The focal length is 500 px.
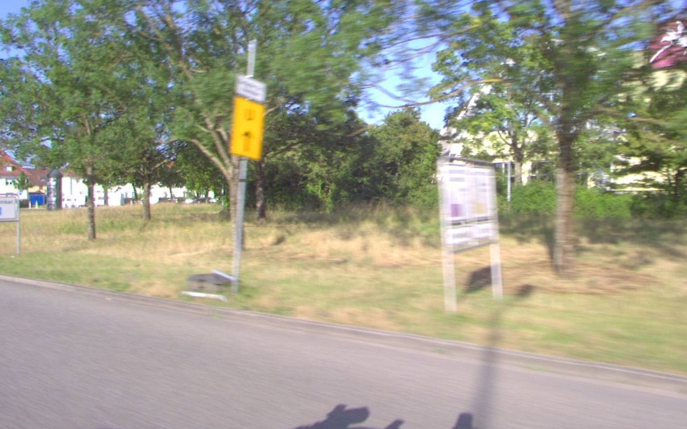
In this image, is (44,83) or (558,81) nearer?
(558,81)

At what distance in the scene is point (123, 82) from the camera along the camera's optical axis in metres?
16.7

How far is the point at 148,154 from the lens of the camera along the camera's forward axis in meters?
29.2

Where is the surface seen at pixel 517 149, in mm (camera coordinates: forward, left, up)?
(28844, -10313, 3678)

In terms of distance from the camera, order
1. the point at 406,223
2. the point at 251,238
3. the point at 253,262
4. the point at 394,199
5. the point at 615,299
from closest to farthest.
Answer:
the point at 615,299 < the point at 253,262 < the point at 251,238 < the point at 406,223 < the point at 394,199

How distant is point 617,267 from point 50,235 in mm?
20418

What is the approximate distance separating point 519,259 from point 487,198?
5.05 m

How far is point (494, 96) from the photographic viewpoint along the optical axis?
1047 inches

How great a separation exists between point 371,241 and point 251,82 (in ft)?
22.8

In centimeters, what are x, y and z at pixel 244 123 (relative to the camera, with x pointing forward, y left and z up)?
(803, 155, 139)

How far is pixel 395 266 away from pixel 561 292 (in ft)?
14.1

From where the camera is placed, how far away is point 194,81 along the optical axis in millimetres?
9611

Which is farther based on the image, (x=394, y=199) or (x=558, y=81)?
(x=394, y=199)

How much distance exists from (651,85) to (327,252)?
334 inches

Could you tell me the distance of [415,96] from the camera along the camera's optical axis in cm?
866

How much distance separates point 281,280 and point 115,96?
11.9m

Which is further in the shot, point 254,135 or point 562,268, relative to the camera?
point 562,268

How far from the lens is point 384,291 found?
8.28 meters

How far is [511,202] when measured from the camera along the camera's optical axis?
2819cm

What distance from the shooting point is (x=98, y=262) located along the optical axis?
12429mm

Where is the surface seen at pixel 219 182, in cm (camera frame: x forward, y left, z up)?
(3102, 744, 189)

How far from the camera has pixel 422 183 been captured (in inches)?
1298

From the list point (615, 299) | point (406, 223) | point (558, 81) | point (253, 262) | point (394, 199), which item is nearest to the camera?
point (615, 299)
